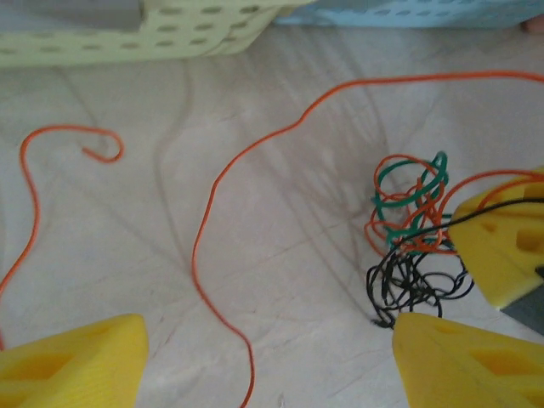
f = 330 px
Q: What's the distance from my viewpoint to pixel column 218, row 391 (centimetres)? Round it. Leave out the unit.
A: 18
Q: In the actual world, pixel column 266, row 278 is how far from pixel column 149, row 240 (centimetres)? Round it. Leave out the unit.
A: 7
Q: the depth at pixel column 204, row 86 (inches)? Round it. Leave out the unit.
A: 7
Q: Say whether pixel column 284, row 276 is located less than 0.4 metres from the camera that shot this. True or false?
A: True.
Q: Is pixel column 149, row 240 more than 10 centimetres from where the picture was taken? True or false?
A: True.
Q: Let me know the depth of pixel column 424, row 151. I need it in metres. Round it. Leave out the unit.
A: 0.22
